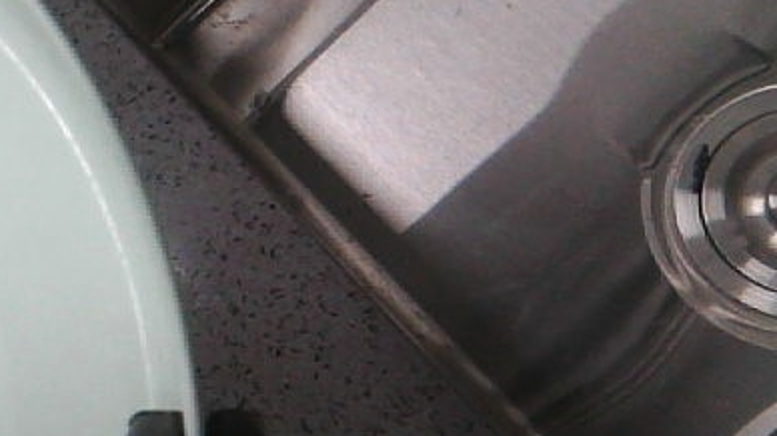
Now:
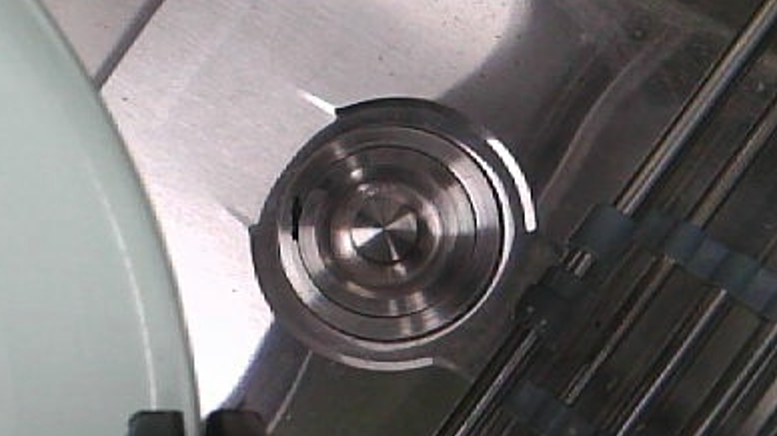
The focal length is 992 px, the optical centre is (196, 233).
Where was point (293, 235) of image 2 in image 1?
[694, 185]
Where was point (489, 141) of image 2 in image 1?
out of view
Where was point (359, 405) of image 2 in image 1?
[742, 382]
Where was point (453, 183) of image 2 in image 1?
out of view
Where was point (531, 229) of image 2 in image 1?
out of view
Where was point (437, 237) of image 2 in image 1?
out of view
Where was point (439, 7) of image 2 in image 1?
out of view
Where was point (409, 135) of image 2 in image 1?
out of view
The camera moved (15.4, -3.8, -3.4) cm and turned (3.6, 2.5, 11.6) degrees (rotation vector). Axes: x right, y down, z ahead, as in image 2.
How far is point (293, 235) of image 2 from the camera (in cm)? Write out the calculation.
Same point in image 1: (694, 185)
Lens distortion: small
With the camera's turn undone = (694, 185) rotated by (-3.6, -2.5, -11.6) degrees = (626, 155)
Parallax in x = 626 - 293 = 333 px
Pixels from centre = 626 - 196 = 430 px
Depth = (focal length * move right - pixels from centre * move ahead) / parallax = (992 * 15.4 - 430 * (-3.4)) / 333 = (15276.8 - (-1462)) / 333 = 16738.8 / 333 = 50.3 cm
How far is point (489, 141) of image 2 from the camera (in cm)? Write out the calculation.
Same point in image 1: out of view, so can't triangulate
Depth: about 49.0 cm
